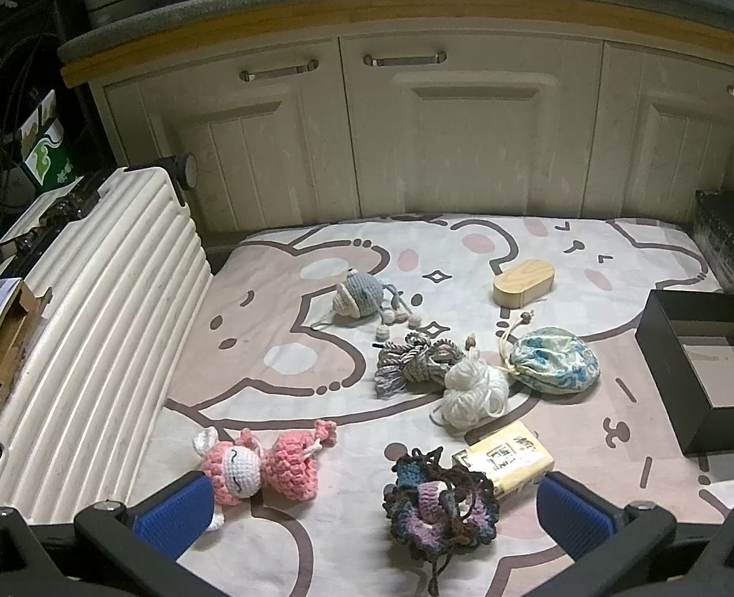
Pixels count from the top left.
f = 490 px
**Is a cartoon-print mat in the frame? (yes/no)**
Yes.

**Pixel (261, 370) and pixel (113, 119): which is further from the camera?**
Pixel (113, 119).

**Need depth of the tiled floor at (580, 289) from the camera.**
Not in the image.

